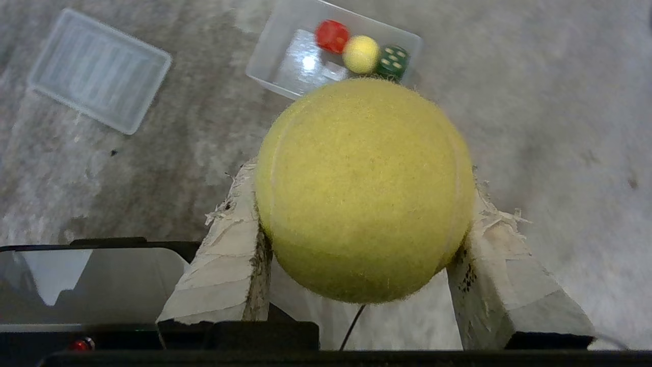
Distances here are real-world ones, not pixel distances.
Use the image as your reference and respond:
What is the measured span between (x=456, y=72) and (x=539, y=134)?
0.638ft

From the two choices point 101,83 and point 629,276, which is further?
point 101,83

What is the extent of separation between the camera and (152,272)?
1.286 ft

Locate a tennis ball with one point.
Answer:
(364,191)

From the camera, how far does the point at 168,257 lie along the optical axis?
39.2cm

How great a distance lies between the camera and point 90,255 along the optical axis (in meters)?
0.39

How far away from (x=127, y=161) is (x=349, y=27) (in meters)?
0.51

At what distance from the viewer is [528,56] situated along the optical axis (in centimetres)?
62.5

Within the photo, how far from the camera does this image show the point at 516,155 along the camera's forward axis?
0.61 m

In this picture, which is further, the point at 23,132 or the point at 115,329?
the point at 23,132

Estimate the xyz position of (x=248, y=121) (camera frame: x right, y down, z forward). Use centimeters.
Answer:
(-15.8, -12.8, 65.0)

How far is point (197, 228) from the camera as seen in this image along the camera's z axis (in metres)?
0.64

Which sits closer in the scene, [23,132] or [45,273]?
[45,273]

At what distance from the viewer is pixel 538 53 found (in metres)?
0.62

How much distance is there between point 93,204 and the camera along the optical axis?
662 millimetres

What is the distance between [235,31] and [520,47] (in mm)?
565

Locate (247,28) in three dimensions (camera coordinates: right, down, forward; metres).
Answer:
(-0.163, -0.320, 0.664)

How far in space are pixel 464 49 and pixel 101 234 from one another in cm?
80.9
